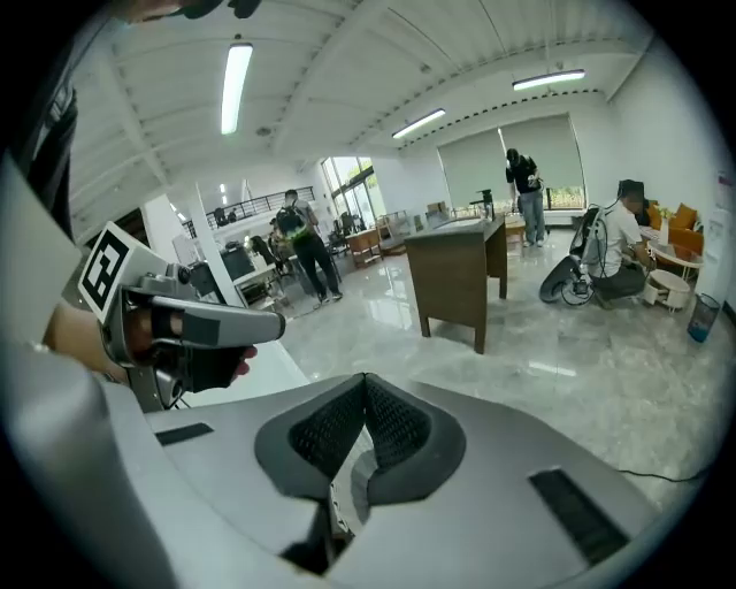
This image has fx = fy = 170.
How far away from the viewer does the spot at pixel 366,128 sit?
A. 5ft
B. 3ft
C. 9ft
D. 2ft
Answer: C. 9ft
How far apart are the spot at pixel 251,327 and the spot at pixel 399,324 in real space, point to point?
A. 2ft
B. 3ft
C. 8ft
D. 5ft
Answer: D. 5ft
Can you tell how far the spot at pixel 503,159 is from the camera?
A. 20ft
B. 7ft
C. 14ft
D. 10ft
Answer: D. 10ft
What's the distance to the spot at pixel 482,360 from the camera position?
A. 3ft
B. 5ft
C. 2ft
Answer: A. 3ft
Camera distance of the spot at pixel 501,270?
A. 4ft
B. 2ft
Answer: A. 4ft
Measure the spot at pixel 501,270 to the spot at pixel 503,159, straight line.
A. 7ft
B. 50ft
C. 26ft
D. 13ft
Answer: D. 13ft
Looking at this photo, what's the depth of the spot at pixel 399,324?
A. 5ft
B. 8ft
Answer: A. 5ft
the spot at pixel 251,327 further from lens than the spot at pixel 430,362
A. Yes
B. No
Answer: B. No
